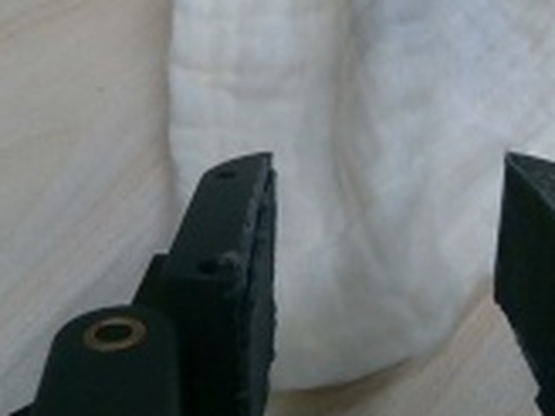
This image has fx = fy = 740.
<question>Would you say the point at [407, 5] lies more than 5.5 centimetres from where the camera is? Write 1 for yes and 0 for no.</question>
<answer>1</answer>
<question>Depth of the point at [245, 302] from the viewer? Tell me briefly.</question>
<answer>7.6 centimetres from the camera.</answer>
<question>How much distance separates the camera from the point at [306, 238]? Answer in a sentence.</question>
<answer>I'd estimate 12.8 centimetres.</answer>
<question>Give the depth of the point at [269, 59] relative to the camera. Tell me briefly.</question>
<answer>Around 15.1 centimetres.</answer>
<question>Estimate the camera's range to the point at [174, 204]. Answer in a sentence.</question>
<answer>That's 14.7 centimetres.</answer>
<question>Judge whether the point at [59, 224] lies more than 30 centimetres away from the camera. Write 1 for yes and 0 for no.</question>
<answer>0</answer>
<question>Looking at this photo, what's the depth of the point at [76, 167]? Tell me briefly.</question>
<answer>Estimated at 15.0 centimetres.</answer>
